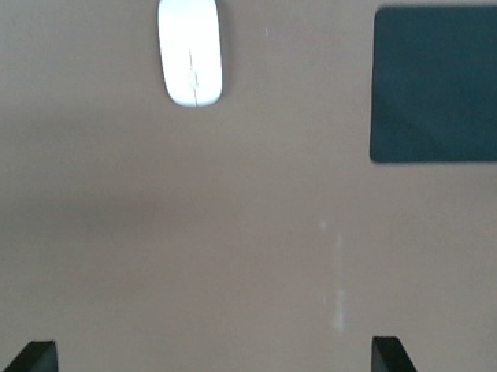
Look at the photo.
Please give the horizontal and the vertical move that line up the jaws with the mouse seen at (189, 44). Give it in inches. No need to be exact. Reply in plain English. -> The sideways and vertical offset from the gripper's axis to the mouse seen at (189, 44) is 2 inches to the left and 5 inches up.
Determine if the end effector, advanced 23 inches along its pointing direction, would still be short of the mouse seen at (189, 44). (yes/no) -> No.
